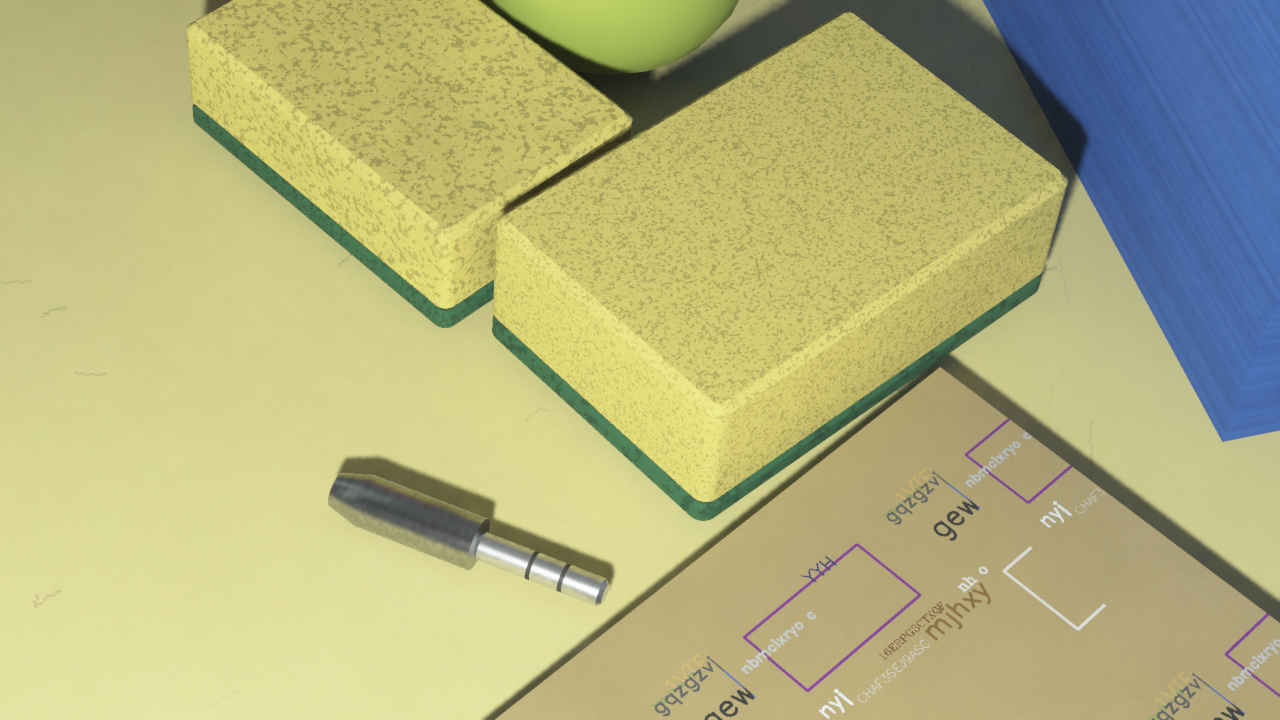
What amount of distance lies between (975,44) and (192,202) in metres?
0.209

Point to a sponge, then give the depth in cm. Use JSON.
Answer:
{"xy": [772, 260], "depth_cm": 59.2}

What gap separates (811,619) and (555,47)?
16.8cm

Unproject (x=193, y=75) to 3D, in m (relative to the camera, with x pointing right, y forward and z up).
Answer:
(-0.108, 0.648, 0.069)

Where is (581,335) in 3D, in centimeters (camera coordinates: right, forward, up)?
(-1.3, 59.0, 0.5)

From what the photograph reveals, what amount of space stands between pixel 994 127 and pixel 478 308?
0.128 m

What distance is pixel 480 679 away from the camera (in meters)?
0.563

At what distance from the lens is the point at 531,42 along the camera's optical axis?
642mm

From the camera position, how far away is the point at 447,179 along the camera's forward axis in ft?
2.004

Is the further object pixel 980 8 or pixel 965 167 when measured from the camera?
pixel 980 8

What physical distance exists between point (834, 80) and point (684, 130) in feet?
0.133

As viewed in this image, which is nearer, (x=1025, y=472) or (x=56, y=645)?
(x=56, y=645)

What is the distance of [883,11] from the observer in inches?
27.84

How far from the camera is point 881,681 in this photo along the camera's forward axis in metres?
0.559

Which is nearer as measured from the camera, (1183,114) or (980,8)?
(1183,114)

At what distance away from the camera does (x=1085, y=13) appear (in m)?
0.651

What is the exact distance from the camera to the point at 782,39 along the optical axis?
697 millimetres

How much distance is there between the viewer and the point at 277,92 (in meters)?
0.625
